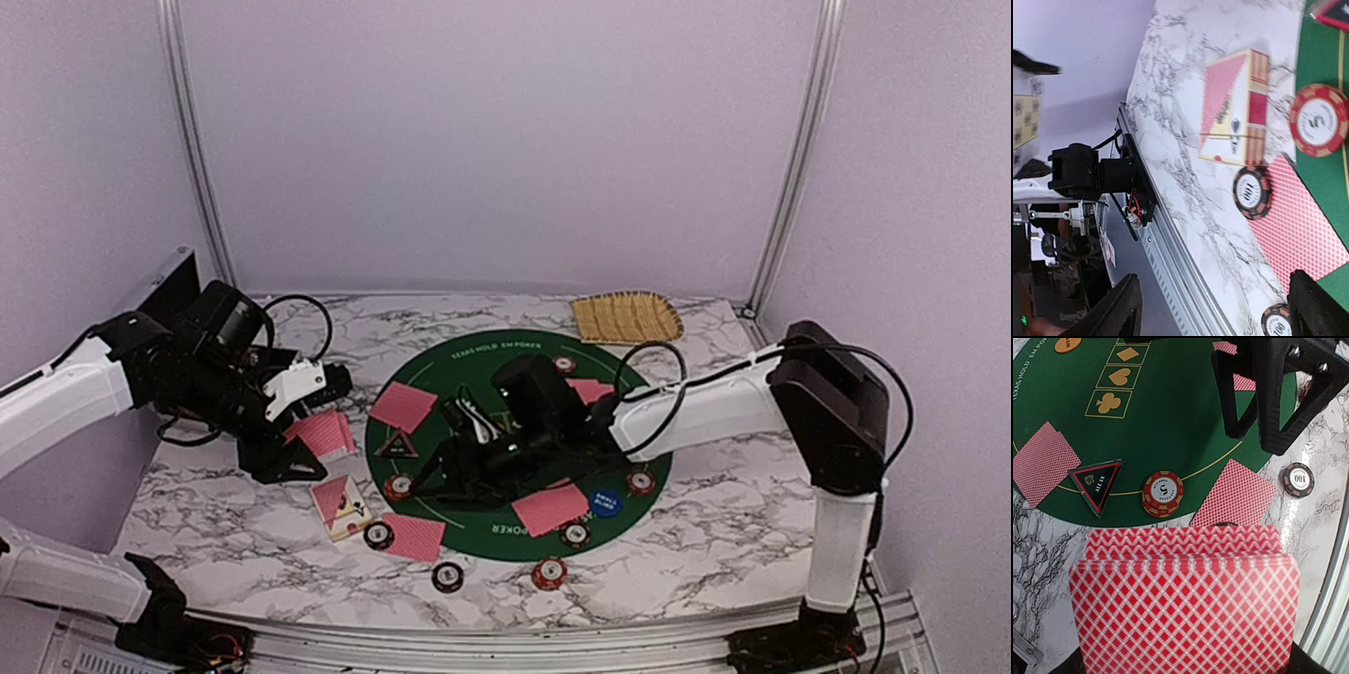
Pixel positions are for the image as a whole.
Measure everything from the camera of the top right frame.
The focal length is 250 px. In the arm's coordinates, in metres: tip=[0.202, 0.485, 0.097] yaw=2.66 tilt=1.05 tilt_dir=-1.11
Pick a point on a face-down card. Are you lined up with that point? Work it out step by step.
Face-down card: pixel (1298, 227)
Going straight down, the gripper lands at: (1324, 246)
Gap right in the picture ≈ -0.020 m
Gap up in the picture ≈ 0.010 m
Picture right, in the arm's axes = (cos(yaw), sin(yaw)) = (cos(2.66), sin(2.66)) = (-0.886, 0.463)
Picture up, in the arm's axes = (-sin(yaw), cos(yaw)) = (-0.463, -0.886)
Move = gap right * picture right + gap up * picture up = -0.020 * (-0.886, 0.463) + 0.010 * (-0.463, -0.886) = (0.013, -0.018) m
New position = tip + move = (0.202, 0.485) + (0.013, -0.018) = (0.215, 0.467) m
Distance to move = sqrt(0.013^2 + (-0.018)^2) = 0.022 m
Lined up (within 0.02 m)? 0.022 >= 0.02, so no
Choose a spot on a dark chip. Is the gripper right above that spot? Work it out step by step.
Dark chip: pixel (1251, 193)
Going straight down, the gripper lands at: (1324, 246)
Gap right in the picture ≈ -0.058 m
Gap up in the picture ≈ 0.034 m
Picture right, in the arm's axes = (cos(yaw), sin(yaw)) = (cos(2.66), sin(2.66)) = (-0.886, 0.463)
Picture up, in the arm's axes = (-sin(yaw), cos(yaw)) = (-0.463, -0.886)
Move = gap right * picture right + gap up * picture up = -0.058 * (-0.886, 0.463) + 0.034 * (-0.463, -0.886) = (0.036, -0.057) m
New position = tip + move = (0.202, 0.485) + (0.036, -0.057) = (0.238, 0.428) m
Distance to move = sqrt(0.036^2 + (-0.057)^2) = 0.067 m
Lined up (within 0.02 m)? 0.067 >= 0.02, so no
